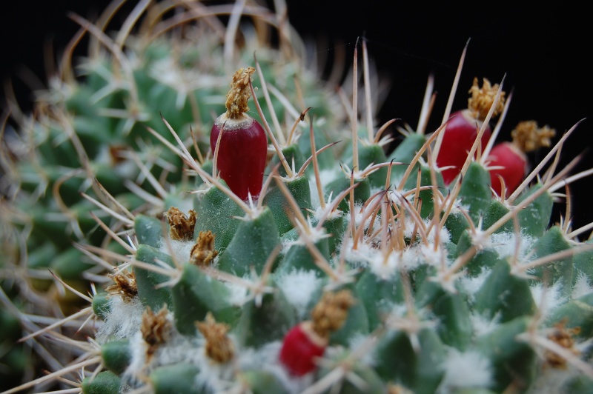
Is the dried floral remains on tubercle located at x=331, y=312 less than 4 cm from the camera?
no
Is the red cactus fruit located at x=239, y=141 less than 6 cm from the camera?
no
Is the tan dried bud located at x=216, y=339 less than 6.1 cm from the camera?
no
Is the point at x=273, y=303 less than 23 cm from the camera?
yes
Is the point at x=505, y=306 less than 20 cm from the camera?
yes
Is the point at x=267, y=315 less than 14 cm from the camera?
yes
